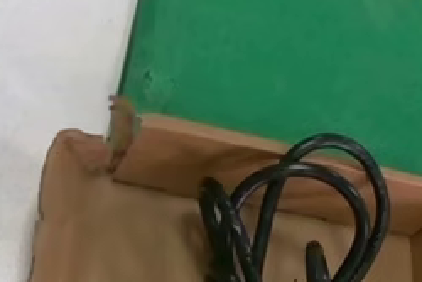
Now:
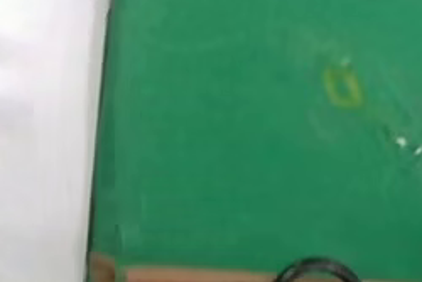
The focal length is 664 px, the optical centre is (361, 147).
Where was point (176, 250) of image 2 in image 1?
[204, 106]
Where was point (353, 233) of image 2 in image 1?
[387, 120]
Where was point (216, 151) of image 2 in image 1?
[262, 14]
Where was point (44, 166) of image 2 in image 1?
[87, 3]
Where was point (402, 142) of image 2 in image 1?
out of view
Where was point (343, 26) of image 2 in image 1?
out of view
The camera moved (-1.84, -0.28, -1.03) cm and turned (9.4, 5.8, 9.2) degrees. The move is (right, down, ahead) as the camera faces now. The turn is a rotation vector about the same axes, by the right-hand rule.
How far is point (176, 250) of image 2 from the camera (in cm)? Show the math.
Match in image 1: (204, 106)
Lens distortion: small
With the camera's turn undone = (204, 106) rotated by (-9.4, -5.8, -9.2) degrees = (134, 247)
Disparity in x = 134 − 176 = -42 px
Pixels from centre = 134 − 361 = -227 px
Depth = (focal length × move right − pixels from centre × move ahead) / disparity = (664 × (-1.84) − (-227) × (-1.03)) / (-42) = (-1221.76 − 233.81) / (-42) = -1455.57 / (-42) = 34.7 cm
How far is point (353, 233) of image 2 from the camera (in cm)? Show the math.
Match in image 1: (387, 120)
Lens distortion: small
With the camera's turn undone = (387, 120) rotated by (-9.4, -5.8, -9.2) degrees = (324, 231)
Disparity in x = 324 − 353 = -29 px
Pixels from centre = 324 − 361 = -37 px
Depth = (focal length × move right − pixels from centre × move ahead) / disparity = (664 × (-1.84) − (-37) × (-1.03)) / (-29) = (-1221.76 − 38.11) / (-29) = -1259.87 / (-29) = 43.4 cm
